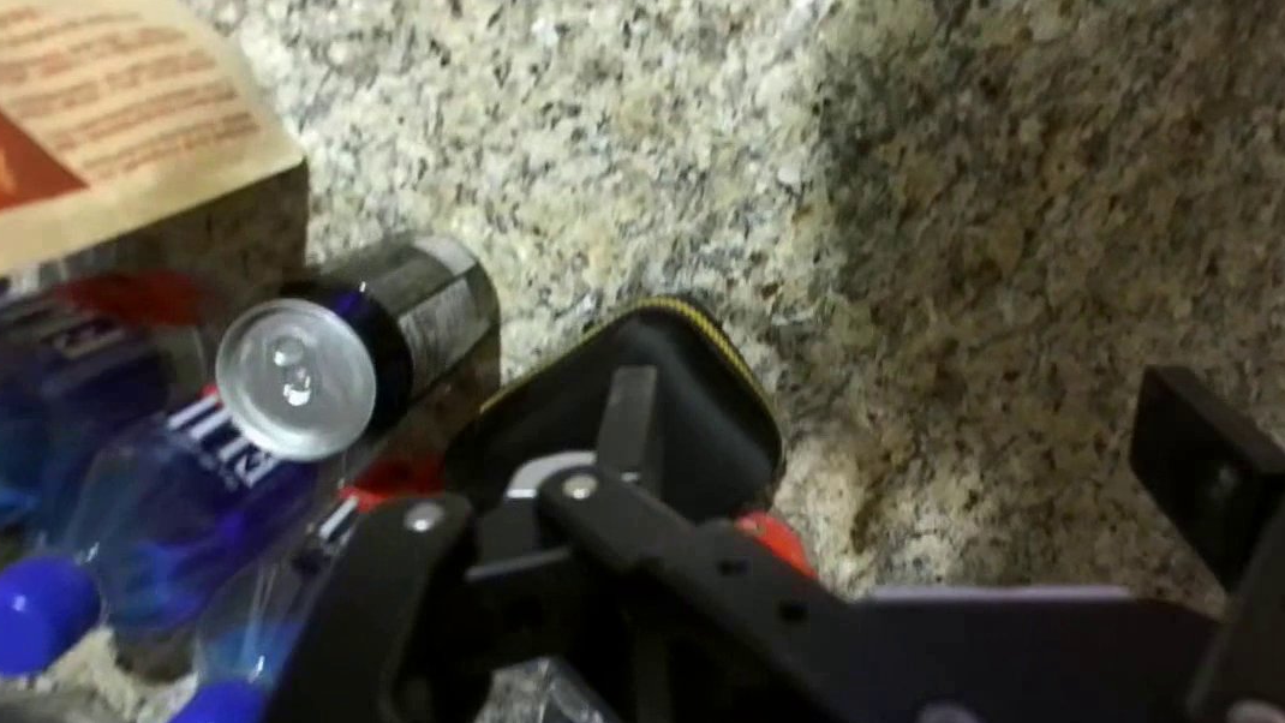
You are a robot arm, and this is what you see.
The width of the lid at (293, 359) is 2.0 inches.
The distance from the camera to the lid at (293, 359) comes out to 11.8 inches.
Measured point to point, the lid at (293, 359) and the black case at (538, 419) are 4.6 inches apart.
